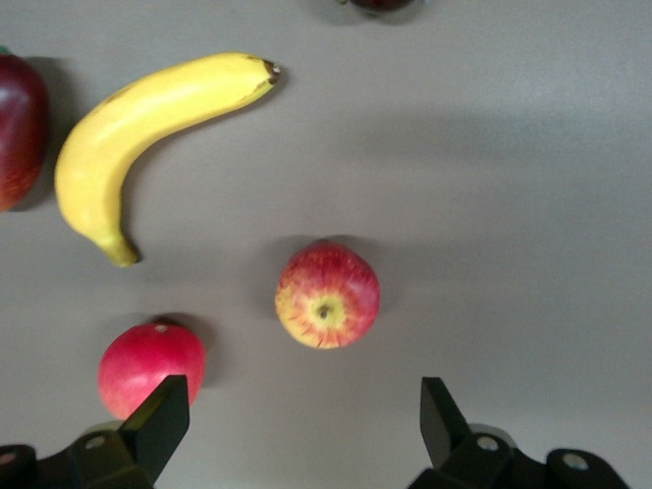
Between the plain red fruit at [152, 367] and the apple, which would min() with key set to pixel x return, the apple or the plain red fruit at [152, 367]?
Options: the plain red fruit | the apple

the plain red fruit

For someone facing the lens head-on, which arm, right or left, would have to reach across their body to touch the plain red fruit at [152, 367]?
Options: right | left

left

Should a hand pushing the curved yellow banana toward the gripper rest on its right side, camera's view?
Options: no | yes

no

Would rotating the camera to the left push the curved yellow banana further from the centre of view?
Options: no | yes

no

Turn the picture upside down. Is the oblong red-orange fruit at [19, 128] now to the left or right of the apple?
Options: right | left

right

